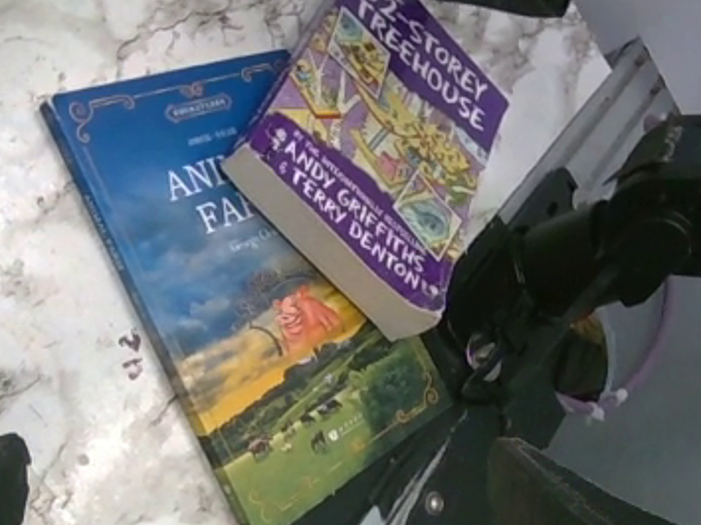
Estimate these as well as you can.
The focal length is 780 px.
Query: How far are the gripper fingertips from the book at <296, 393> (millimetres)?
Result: 217 mm.
